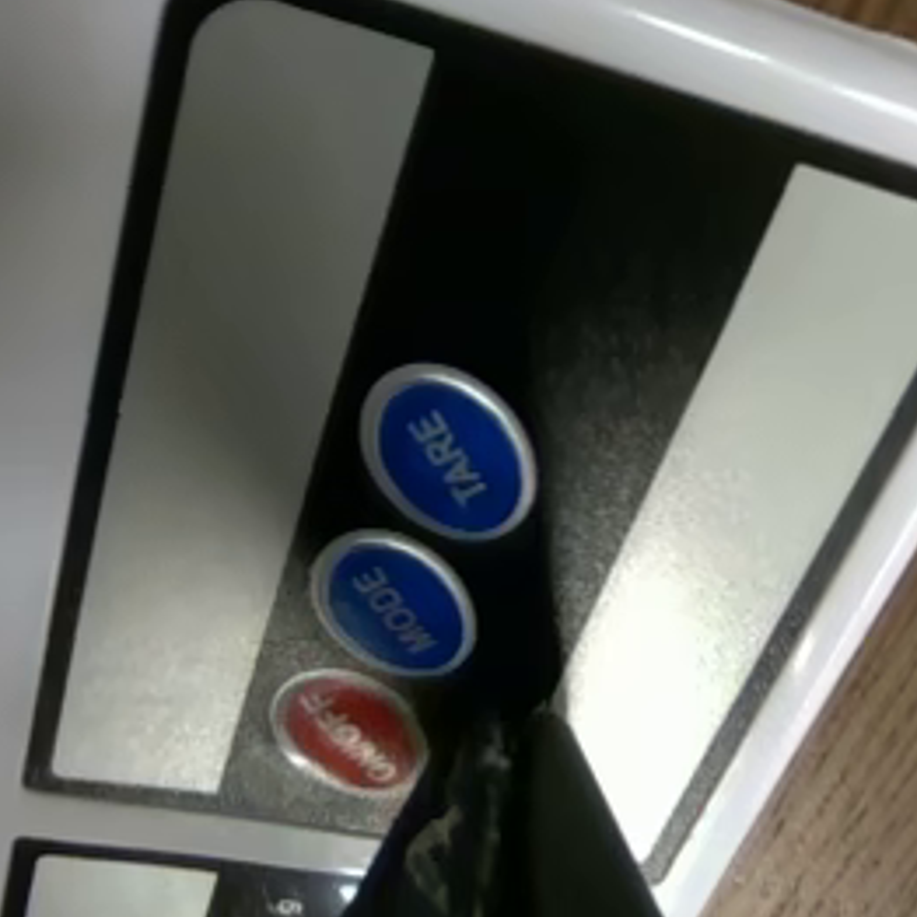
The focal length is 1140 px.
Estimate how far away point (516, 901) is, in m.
0.06
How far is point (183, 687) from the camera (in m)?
0.09
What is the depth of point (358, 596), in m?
0.09
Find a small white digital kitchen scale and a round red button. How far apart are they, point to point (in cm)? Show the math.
Small white digital kitchen scale: at (852, 372), depth: about 8.0 cm
Round red button: at (348, 733), depth: about 9.2 cm
Offset in the image plane: about 4.7 cm
Depth offset = 9.2 - 8.0 = 1.2 cm
Total distance = sqrt(offset in the image plane^2 + depth offset^2) = sqrt(4.7^2 + 1.2^2) = 4.9 cm
